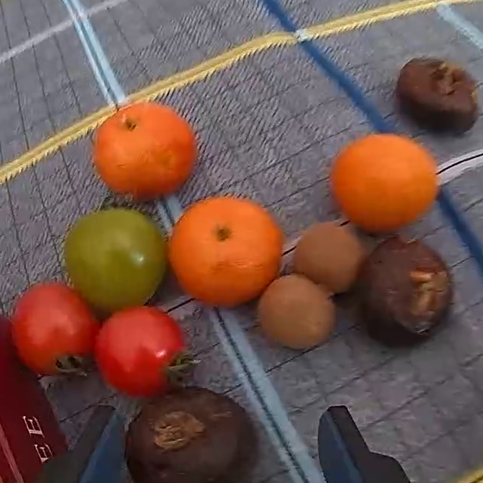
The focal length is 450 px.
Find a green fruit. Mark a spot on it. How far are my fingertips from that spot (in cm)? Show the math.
Where the fingertips would meet: pixel (222, 419), depth ≈ 13.1 cm
Green fruit: pixel (115, 250), depth ≈ 14.3 cm
Forward = object depth - fingertip depth = 14.3 - 13.1 = 1.2 cm
Right of the fingertips ≈ -3.5 cm
Down from the fingertips ≈ -5.2 cm
Total distance = sqrt(forward^2 + right^2 + down^2) = sqrt(1.2^2 + (-3.5)^2 + (-5.2)^2) = 6.4 cm
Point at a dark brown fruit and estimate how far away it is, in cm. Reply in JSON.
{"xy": [190, 442], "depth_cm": 12.4}
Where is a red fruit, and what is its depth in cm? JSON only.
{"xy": [54, 325], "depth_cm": 14.3}
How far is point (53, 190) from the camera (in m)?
0.193
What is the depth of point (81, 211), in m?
0.187
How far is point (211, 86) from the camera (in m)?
0.201
